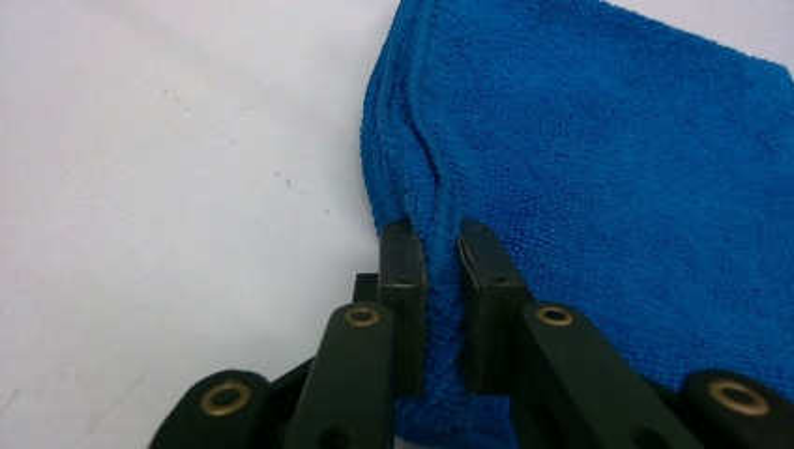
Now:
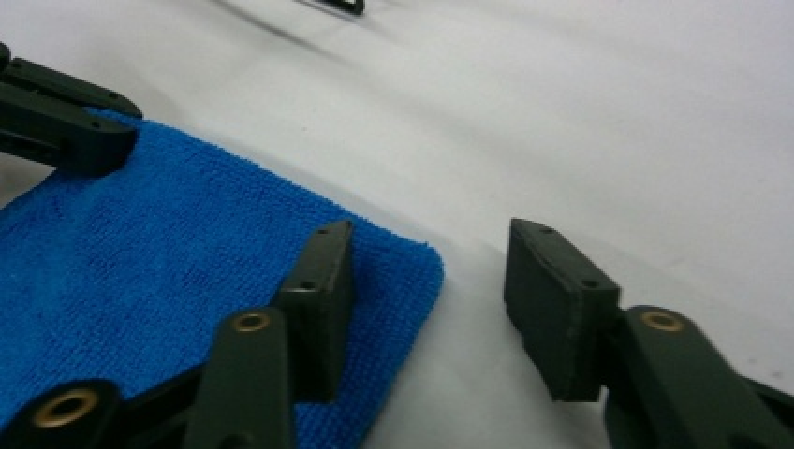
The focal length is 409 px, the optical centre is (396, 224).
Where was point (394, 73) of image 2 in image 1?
out of view
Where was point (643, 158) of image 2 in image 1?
[251, 35]
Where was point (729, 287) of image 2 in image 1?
[280, 129]
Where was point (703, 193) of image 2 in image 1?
[287, 65]
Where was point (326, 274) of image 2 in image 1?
on the gripper
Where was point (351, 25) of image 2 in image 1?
out of view
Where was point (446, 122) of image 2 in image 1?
out of view
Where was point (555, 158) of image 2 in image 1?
[177, 27]
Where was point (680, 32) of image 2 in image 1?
out of view
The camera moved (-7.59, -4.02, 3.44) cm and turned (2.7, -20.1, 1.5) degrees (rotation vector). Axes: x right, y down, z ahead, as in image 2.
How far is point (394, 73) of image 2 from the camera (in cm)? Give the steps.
Match in image 1: out of view, so can't triangulate
Estimated depth ≈ 16.1 cm
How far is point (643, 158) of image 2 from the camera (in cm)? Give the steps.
Match in image 1: (251, 35)
Lens distortion: small
With the camera's turn undone = (251, 35) rotated by (-2.7, 20.1, -1.5) degrees = (397, 70)
Parallax in x = 397 - 643 = -246 px
Pixels from centre = 397 - 396 = 1 px
Depth = (focal length · move right - pixels from centre · move ahead) / parallax = (409 · (-7.59) - 1 · 3.44) / (-246) = (-3104.31 - 3.44) / (-246) = -3107.75 / (-246) = 12.6 cm
